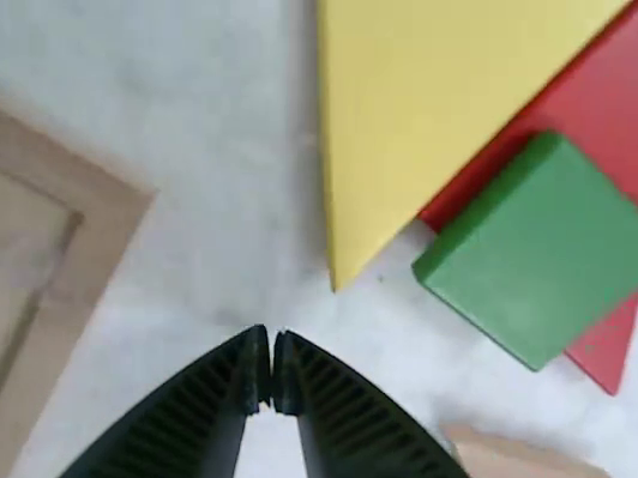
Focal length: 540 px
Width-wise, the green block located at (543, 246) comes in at 4 centimetres.
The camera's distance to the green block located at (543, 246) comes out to 12 centimetres.
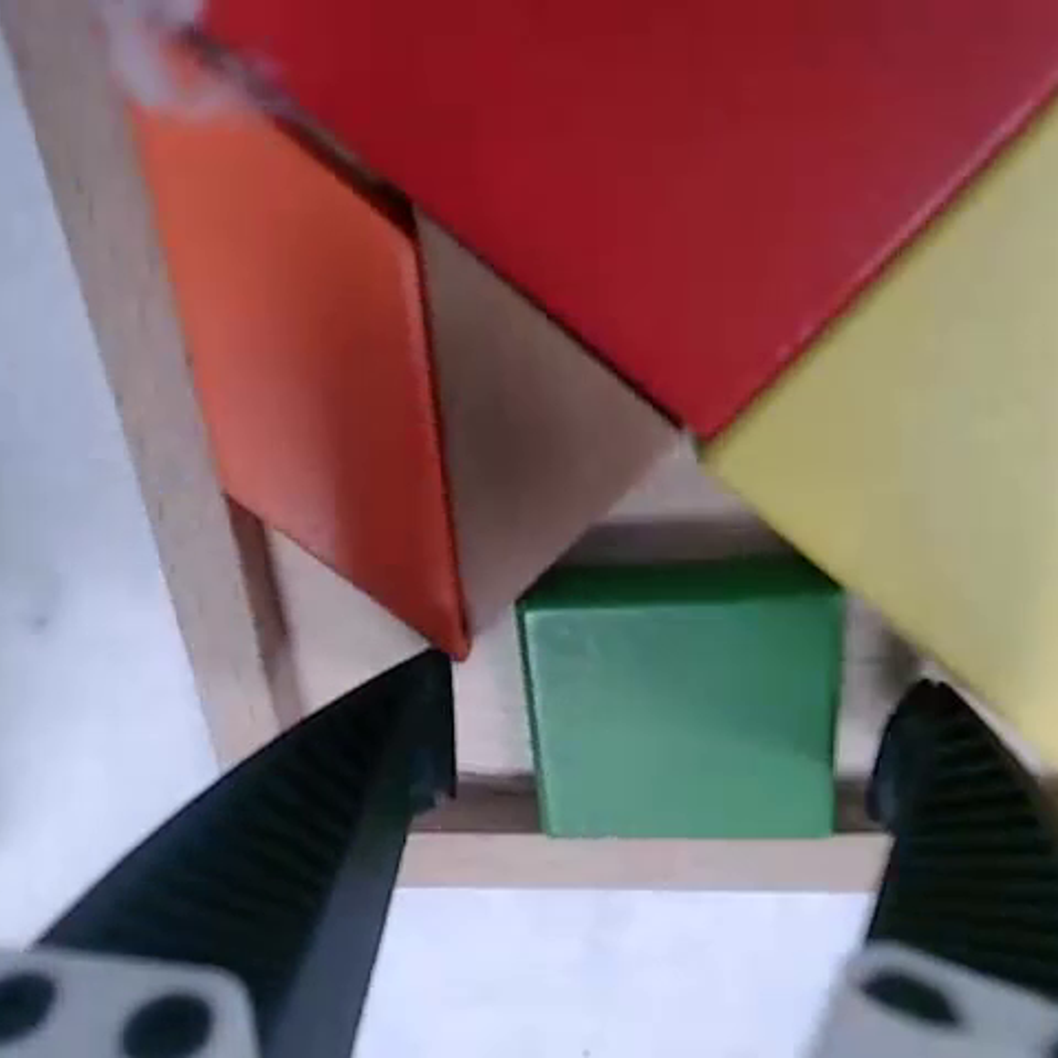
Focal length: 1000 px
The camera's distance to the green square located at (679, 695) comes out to 13 centimetres.
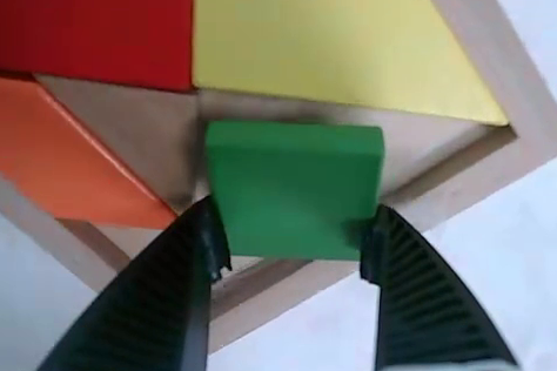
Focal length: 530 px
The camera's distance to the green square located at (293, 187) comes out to 12 centimetres.
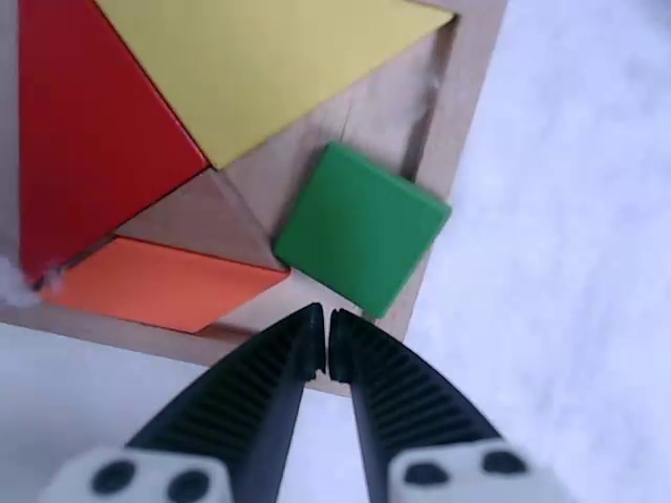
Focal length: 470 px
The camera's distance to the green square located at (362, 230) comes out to 13 centimetres.
